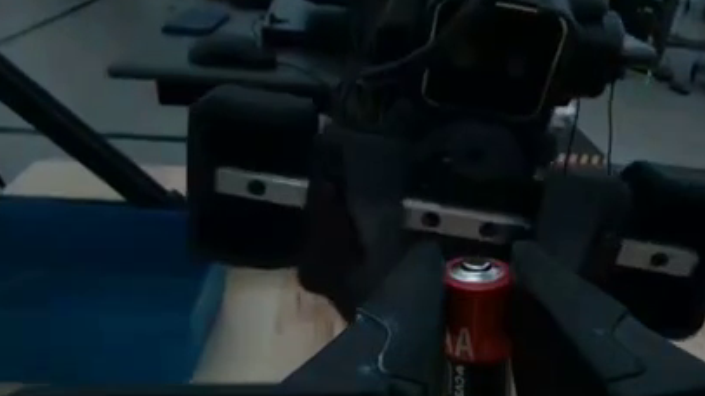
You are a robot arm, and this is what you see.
1. So is point <202, 296> further from the camera than 0.19 m, would you say? Answer yes or no.
yes
2. Where in the image can you see the red-and-black battery?
<474, 337>
